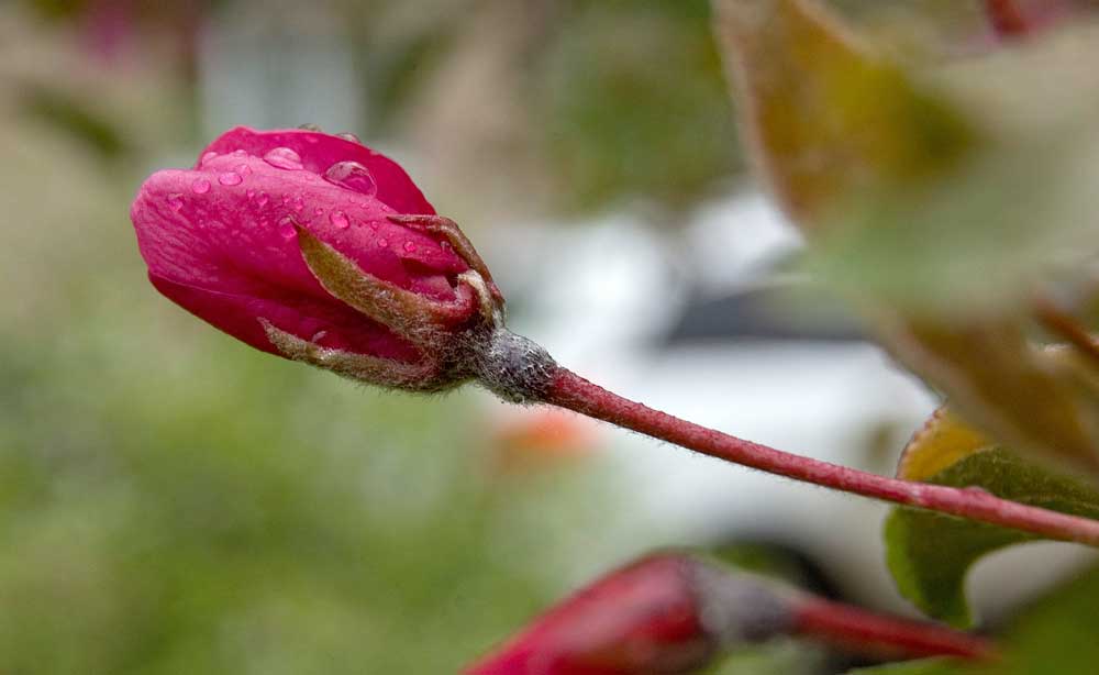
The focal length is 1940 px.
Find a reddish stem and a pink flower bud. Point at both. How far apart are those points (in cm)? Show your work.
Reddish stem: pixel (884, 632), depth ≈ 9.1 cm
Pink flower bud: pixel (319, 256), depth ≈ 7.5 cm
Difference in the image plane ≈ 3.0 cm
Depth difference = 9.1 − 7.5 = 1.6 cm
Total distance = √(difference in the image plane² + depth difference²) = √(3.0² + 1.6²) = 3.4 cm
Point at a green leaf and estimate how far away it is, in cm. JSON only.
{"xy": [939, 445], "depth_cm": 8.2}
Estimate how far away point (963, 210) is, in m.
0.053
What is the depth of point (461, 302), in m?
0.080
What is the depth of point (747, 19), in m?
0.067
